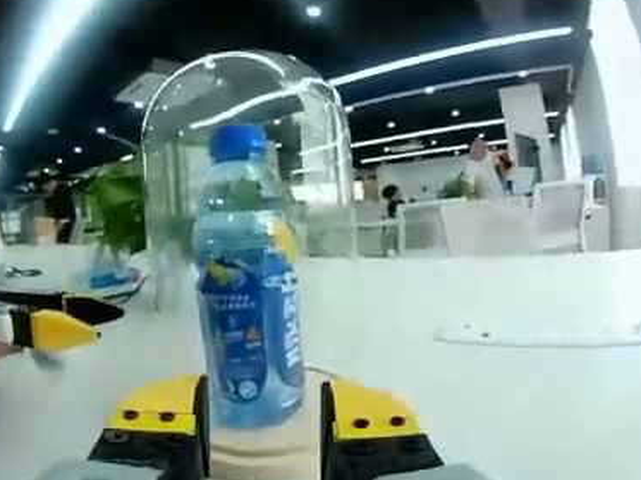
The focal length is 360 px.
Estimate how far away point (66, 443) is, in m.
0.199
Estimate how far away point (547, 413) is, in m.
0.174
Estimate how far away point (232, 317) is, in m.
0.216
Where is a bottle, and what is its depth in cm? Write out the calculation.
Position in the image: (244, 246)
Edge pixels: (198, 279), (294, 272)
Span in pixels = sqrt((294 - 198)^2 + (279 - 272)^2) = 96 px
True span: about 6.1 cm
Depth = focal length * true span / span in pixels = 360 * 6.1 / 96 = 22.9 cm
